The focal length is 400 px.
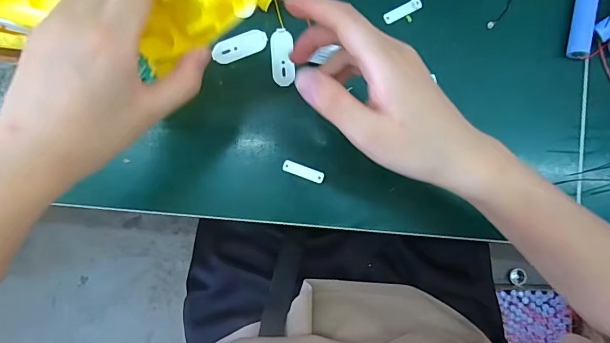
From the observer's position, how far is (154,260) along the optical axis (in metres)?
1.08

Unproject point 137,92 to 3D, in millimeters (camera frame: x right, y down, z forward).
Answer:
(-90, -43, 215)

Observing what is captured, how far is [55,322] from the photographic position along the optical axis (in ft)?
3.42

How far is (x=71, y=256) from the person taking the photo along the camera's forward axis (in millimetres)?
1030

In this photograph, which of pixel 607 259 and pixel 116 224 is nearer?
pixel 607 259

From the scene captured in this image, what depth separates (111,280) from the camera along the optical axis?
107.3 centimetres

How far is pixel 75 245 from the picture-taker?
1.02 m

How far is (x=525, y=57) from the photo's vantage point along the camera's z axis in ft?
1.23

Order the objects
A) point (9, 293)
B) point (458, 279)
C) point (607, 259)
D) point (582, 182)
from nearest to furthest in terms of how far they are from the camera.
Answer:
point (607, 259), point (582, 182), point (458, 279), point (9, 293)

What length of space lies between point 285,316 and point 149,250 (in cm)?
77.4

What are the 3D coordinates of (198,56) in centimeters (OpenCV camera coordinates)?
(-6.2, -6.8, 23.4)

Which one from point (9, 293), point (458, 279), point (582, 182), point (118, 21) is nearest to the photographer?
point (118, 21)

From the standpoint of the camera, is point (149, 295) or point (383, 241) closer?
point (383, 241)

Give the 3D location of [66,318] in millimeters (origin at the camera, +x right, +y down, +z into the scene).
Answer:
(-629, 388, 1049)

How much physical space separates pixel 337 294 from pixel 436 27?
0.28 metres

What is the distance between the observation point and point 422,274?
45.3cm

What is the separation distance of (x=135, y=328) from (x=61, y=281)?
9.06 inches

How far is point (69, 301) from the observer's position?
1.05 m

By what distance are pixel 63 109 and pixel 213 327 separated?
306 millimetres

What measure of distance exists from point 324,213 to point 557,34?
27.4cm

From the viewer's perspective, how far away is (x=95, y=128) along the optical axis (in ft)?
0.69

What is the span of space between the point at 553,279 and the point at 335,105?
209 millimetres

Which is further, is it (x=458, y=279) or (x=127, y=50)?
(x=458, y=279)
